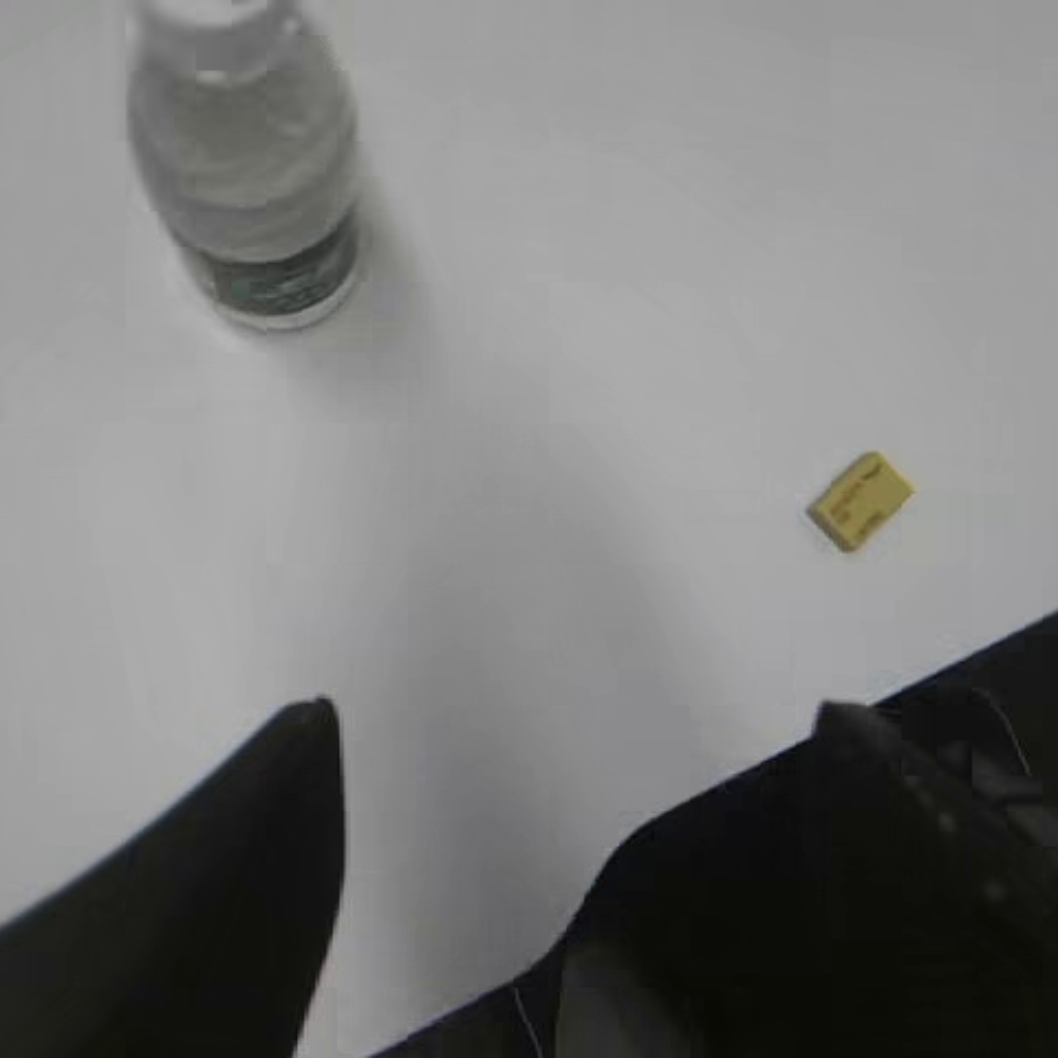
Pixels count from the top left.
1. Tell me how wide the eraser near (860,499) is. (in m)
0.023 meters
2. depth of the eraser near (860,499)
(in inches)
15.2 inches
